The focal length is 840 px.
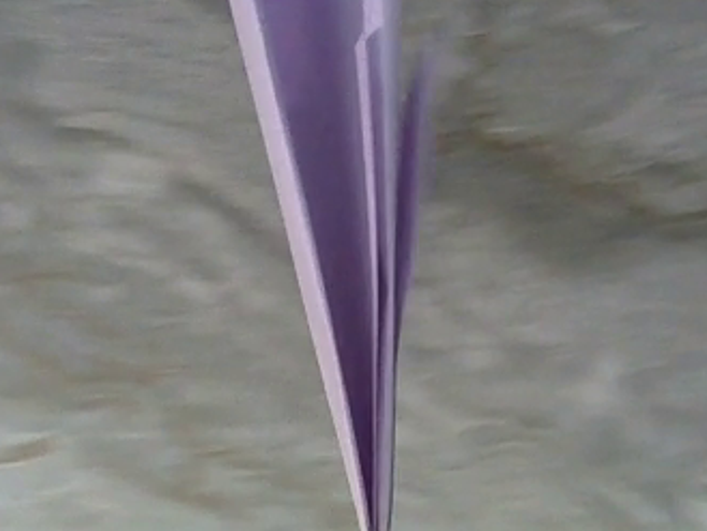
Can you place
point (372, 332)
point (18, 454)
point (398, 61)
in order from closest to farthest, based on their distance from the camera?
point (372, 332) < point (18, 454) < point (398, 61)

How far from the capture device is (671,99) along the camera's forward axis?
30.2 centimetres

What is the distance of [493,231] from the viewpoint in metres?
0.29

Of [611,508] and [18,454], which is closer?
[18,454]

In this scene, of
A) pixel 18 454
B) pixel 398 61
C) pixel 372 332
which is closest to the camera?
pixel 372 332

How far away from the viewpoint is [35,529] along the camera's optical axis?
251mm

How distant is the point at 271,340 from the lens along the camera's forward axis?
269 mm

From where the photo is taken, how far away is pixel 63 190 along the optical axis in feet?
0.87

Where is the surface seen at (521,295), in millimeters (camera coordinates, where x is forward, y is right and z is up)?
(284, 57, -10)

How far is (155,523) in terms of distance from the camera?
0.26 m

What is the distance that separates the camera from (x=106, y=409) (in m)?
0.26

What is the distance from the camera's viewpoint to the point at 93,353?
10.25 inches

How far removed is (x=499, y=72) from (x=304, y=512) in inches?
6.40

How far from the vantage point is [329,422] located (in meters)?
0.27

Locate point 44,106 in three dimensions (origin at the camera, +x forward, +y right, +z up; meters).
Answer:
(0.267, -0.097, 0.050)

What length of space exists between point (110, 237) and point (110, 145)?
0.03 m

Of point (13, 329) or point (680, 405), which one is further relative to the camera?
point (680, 405)

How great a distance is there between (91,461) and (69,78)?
0.12 m

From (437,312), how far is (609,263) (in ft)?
0.21

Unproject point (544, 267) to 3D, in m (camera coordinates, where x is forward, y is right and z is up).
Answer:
(0.287, 0.066, -0.001)

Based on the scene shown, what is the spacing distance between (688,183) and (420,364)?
4.67 inches

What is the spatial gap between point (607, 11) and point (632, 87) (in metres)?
0.03
